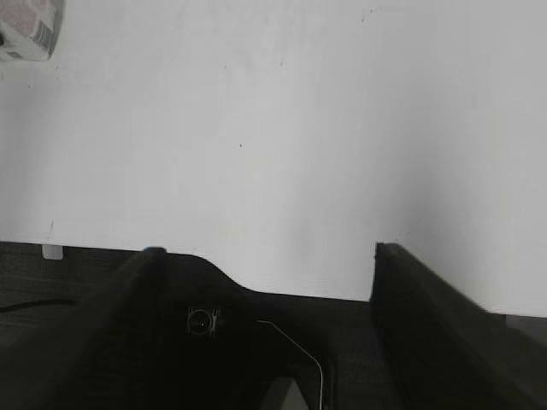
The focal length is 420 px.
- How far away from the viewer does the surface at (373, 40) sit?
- 13.5in
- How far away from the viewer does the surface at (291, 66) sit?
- 13.8in
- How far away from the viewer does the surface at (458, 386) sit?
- 2.8in
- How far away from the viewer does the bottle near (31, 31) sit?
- 14.1in
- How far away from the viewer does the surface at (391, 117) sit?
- 12.9in
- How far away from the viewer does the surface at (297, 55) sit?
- 13.8in
